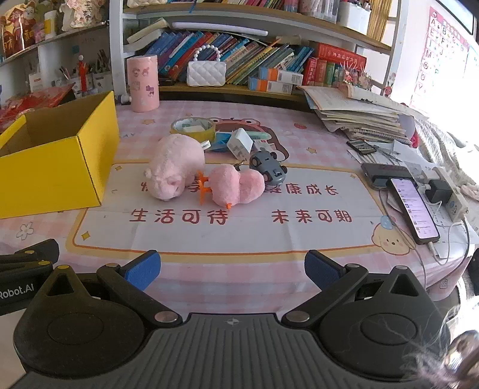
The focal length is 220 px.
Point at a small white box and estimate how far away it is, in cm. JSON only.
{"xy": [240, 143], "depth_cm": 39.0}
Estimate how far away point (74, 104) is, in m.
0.347
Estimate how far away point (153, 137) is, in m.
0.458
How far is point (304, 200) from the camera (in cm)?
34.3
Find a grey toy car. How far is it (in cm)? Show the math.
Pixel: (263, 161)
Edge pixels: (255, 152), (282, 182)
Span in pixels = sqrt((282 - 255)^2 + (182 - 152)^2) = 40 px
Actual span: about 6.2 cm
Distance from the camera = focal length * actual span / span in pixels = 220 * 6.2 / 40 = 34.1 cm
